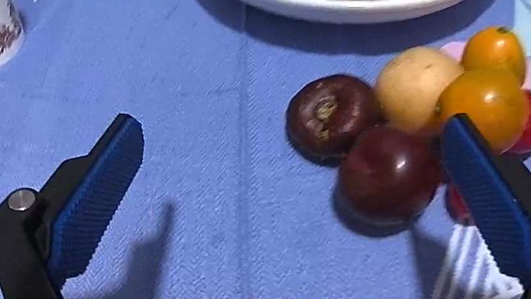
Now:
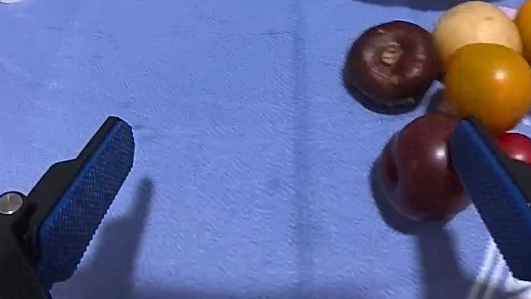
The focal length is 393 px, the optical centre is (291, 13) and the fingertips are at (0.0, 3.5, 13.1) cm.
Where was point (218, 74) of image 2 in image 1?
[169, 135]
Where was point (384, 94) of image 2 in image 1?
[318, 149]
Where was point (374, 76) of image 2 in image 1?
[310, 132]
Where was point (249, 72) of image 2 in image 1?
[197, 131]
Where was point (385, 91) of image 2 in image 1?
[318, 146]
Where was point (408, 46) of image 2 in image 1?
[344, 101]
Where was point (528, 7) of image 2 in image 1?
[475, 43]
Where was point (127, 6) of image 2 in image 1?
[88, 70]
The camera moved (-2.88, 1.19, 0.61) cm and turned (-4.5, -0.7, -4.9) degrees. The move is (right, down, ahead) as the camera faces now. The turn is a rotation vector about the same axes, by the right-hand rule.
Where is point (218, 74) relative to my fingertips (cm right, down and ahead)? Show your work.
In image 1: (169, 135)
Lens distortion: too large to triangulate
Depth ≈ 18.3 cm
Right of the camera = (x - centre x) × depth / focal length = (218 - 291) × 18.3 / 393 = -3.4 cm
Down from the camera = (y - centre y) × depth / focal length = (74 - 13) × 18.3 / 393 = 2.8 cm
Offset = (right, down, depth) - fingertips = (-3.4, 2.8, 18.3) - (0.0, 3.5, 13.1) = (-3.4, -0.7, 5.2) cm
Would the fingertips close on that exact spot? no
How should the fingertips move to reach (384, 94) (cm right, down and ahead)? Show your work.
In image 1: (318, 149)
Lens distortion: small
Corrected for the turn = (318, 149) rotated by (4.5, 0.7, 4.9) degrees = (312, 117)
Disparity in x = 312 - 384 = -72 px
Pixels from centre = 312 - 291 = 21 px
Depth = (focal length × move right - pixels from centre × move ahead) / disparity = (393 × (-2.88) - 21 × 0.61) / (-72) = (-1131.84 - 12.81) / (-72) = -1144.65 / (-72) = 15.9 cm
Right of the camera ≈ 3.9 cm
Down from the camera ≈ 3.4 cm
Offset = (right, down, depth) - fingertips = (3.9, 3.4, 15.9) - (0.0, 3.5, 13.1) = (3.9, -0.1, 2.8) cm
Would the fingertips close on that exact spot? no
